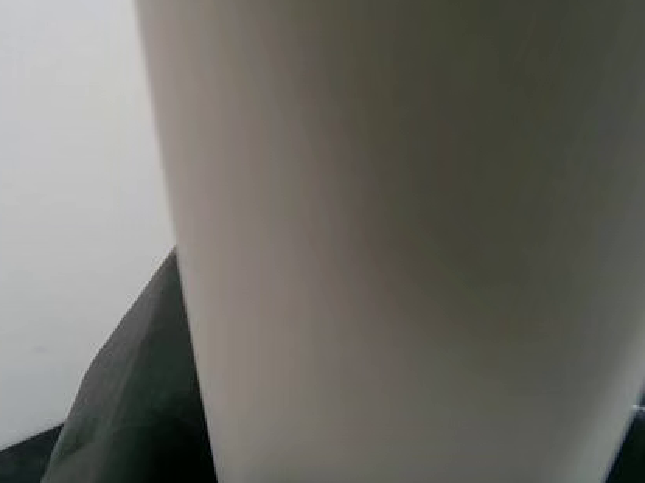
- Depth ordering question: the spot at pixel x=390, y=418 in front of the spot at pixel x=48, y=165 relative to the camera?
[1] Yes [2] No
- 1
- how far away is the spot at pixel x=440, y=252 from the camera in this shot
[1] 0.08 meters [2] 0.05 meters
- 2
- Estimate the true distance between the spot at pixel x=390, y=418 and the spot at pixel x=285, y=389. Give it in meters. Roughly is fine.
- 0.01 meters
